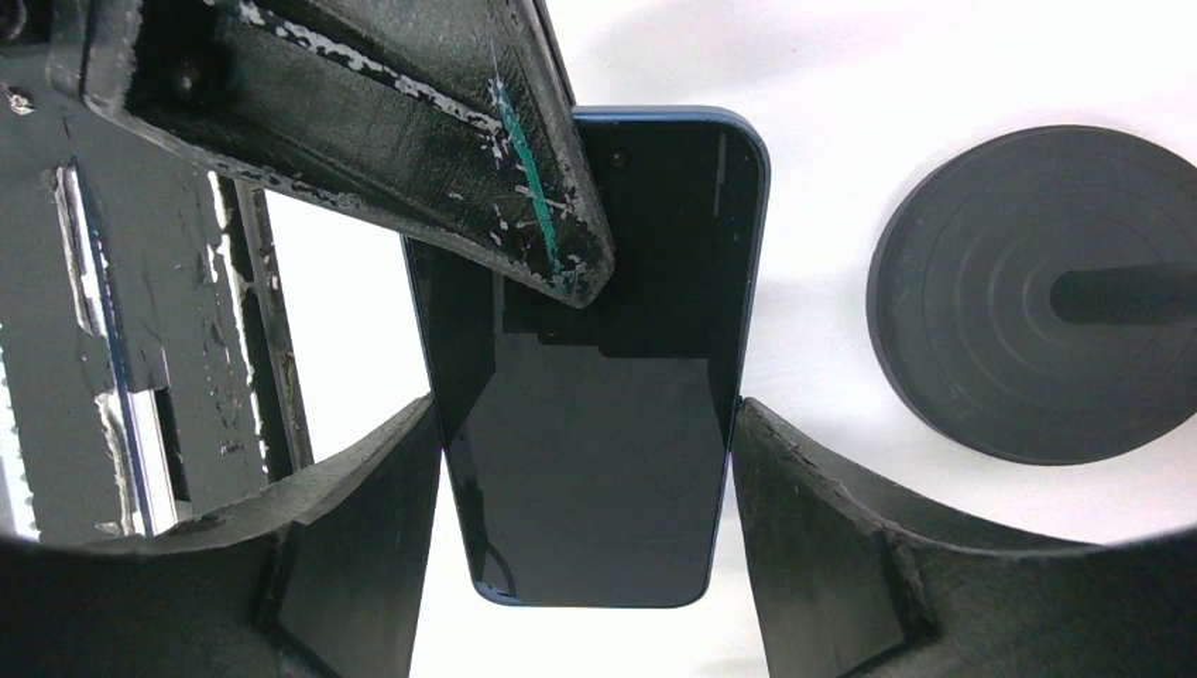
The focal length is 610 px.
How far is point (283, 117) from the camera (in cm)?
9.7
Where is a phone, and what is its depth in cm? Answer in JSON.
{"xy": [583, 394], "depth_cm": 13.7}
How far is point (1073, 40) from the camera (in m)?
0.20
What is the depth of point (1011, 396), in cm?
19.6
